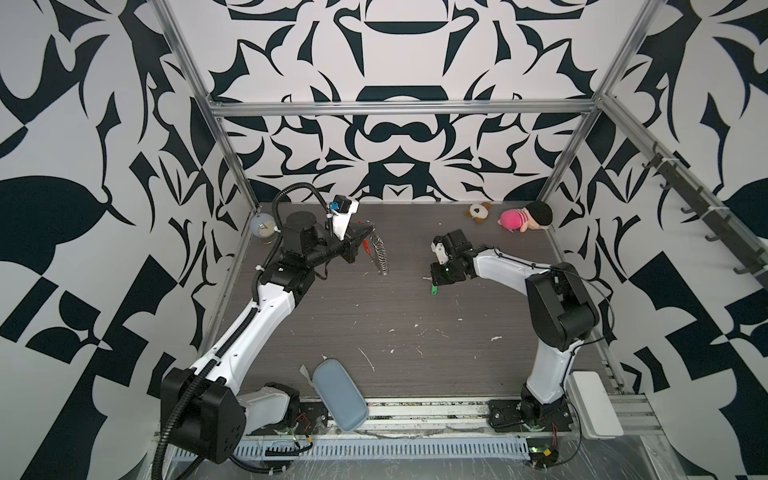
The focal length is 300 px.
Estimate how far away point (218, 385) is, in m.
0.399
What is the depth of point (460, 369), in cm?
84.0
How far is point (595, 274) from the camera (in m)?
0.971
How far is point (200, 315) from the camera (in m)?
0.929
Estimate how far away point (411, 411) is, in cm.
77.0
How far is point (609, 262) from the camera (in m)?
0.909
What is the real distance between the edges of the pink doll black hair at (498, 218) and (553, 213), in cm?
19.5
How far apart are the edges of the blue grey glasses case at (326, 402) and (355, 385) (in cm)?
8.2
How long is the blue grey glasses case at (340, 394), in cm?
18.5
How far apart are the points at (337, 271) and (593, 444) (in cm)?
73.2
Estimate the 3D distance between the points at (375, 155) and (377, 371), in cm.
72.9
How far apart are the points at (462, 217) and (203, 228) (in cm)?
91.5
